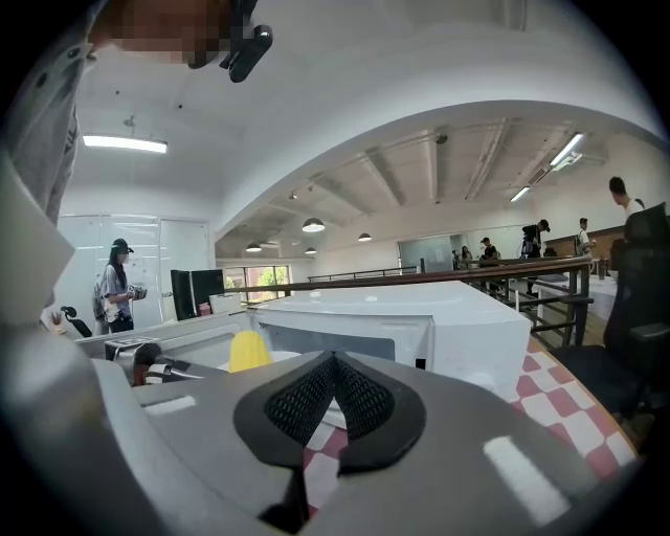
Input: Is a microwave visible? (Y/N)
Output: Y
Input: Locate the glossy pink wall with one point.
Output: This photo doesn't show any glossy pink wall.
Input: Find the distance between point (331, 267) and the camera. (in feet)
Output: 17 ft
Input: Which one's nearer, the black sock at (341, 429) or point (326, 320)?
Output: I can't tell, because I don't see any black sock.
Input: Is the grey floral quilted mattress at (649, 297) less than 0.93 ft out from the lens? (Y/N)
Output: I can't see the grey floral quilted mattress here.
